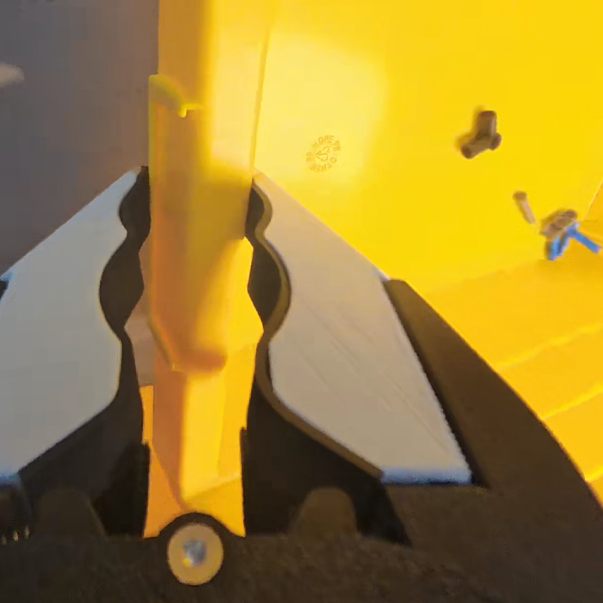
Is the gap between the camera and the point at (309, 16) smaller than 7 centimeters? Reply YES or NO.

NO

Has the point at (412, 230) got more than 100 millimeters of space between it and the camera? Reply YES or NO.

YES

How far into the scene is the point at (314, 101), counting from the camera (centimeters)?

16.4

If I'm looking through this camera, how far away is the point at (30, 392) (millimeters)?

69

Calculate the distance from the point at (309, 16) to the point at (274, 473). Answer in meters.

0.127

